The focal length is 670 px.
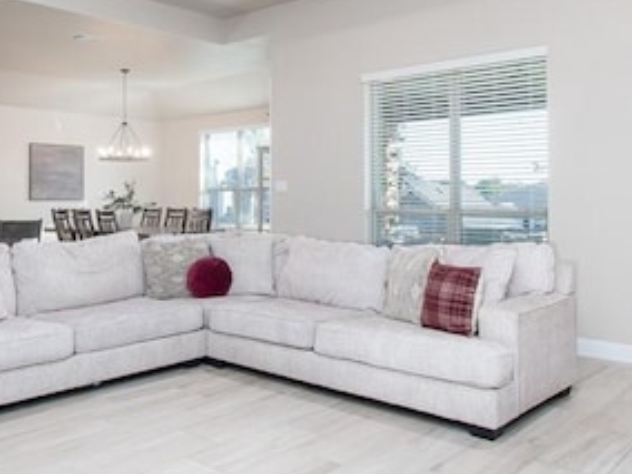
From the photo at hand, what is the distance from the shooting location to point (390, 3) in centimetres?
582

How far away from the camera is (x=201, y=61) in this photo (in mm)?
7918

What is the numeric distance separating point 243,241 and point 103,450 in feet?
7.02

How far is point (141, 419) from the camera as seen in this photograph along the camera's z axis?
3555mm

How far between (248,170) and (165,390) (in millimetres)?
7439

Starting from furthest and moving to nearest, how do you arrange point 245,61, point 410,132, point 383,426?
point 245,61 → point 410,132 → point 383,426

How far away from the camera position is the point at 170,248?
15.8 feet

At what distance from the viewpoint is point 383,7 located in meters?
5.86

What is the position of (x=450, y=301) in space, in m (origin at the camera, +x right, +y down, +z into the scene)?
(0.71, 0.33, 3.64)

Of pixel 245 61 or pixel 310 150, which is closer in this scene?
pixel 310 150

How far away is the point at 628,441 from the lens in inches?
129

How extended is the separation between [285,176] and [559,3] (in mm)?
3073

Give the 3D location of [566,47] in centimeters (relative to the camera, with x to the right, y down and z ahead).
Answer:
(182, -139, 483)

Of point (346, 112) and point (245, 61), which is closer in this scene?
point (346, 112)

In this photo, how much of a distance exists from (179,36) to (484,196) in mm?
3502

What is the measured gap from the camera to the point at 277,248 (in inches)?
196

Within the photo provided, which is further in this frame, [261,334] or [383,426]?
[261,334]

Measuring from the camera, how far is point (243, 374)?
4415 mm

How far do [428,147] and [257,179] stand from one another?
5.69m

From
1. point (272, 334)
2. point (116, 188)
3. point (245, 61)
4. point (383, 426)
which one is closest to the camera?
point (383, 426)

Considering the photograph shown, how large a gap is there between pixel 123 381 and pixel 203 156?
25.4ft

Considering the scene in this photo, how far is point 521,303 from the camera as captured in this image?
3.64 metres

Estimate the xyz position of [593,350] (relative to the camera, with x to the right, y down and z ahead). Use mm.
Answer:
(1940, 778, 4860)
